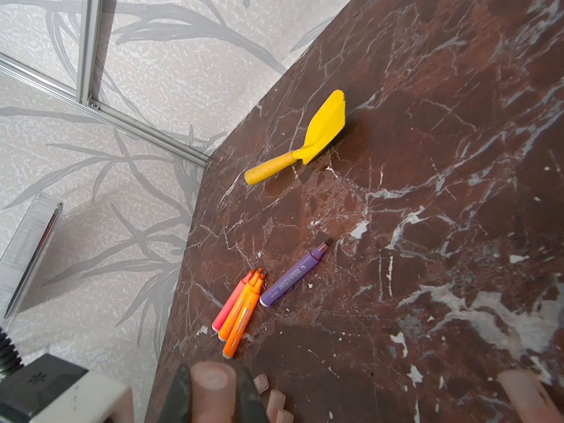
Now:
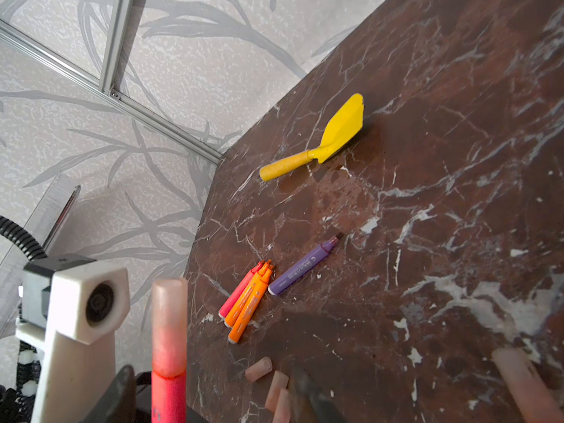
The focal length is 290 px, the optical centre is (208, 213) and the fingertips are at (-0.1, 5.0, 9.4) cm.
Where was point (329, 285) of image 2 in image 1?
[322, 296]
